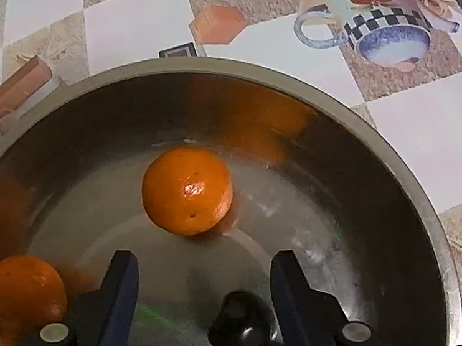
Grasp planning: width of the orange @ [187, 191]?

Best guess: 0.036 meters.

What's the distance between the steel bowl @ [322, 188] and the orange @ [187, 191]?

~0.058 meters

